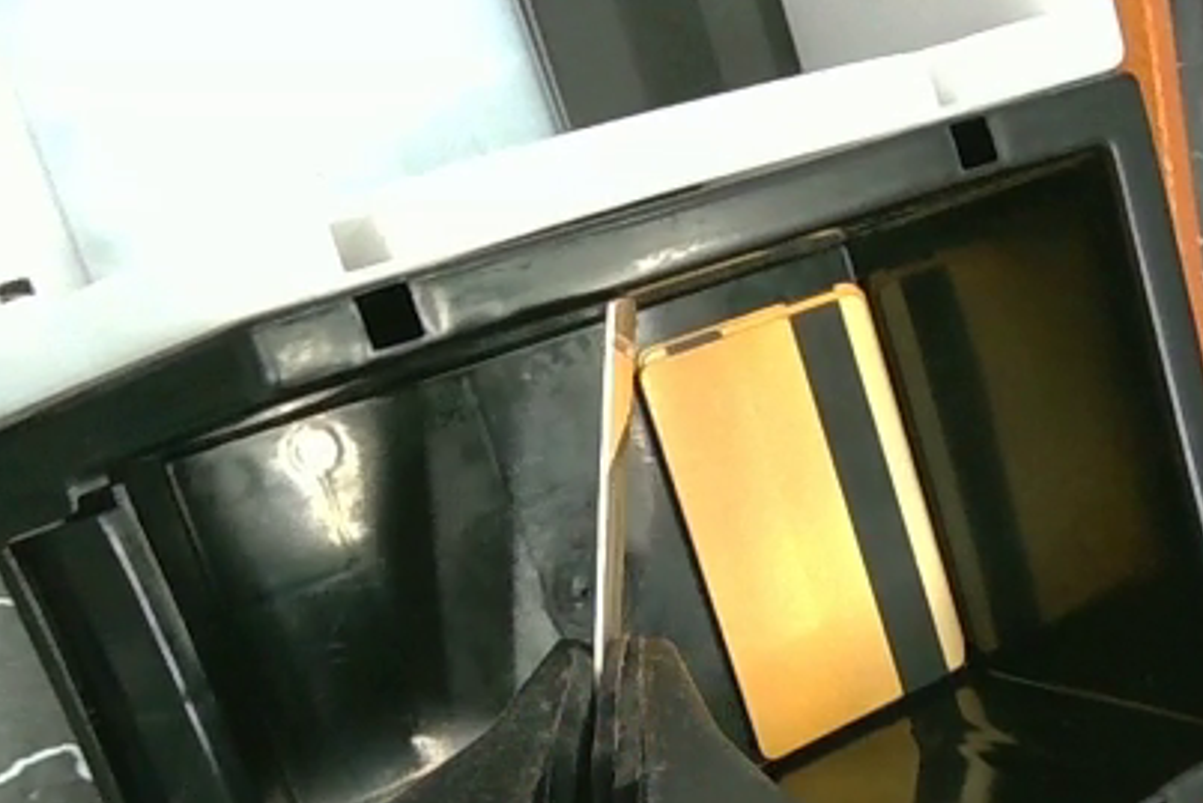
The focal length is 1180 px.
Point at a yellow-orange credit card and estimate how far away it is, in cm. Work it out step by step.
Location: (771, 404)
Opposite edges: (744, 318), (871, 710)
Apparent span = √((871 − 744)² + (710 − 318)²) = 412 px
True span ≈ 8.6 cm
Distance = focal length × true span / apparent span = 1180 × 8.6 / 412 = 24.6 cm
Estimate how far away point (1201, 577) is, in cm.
19.6
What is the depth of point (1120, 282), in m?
0.19
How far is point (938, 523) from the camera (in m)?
0.25
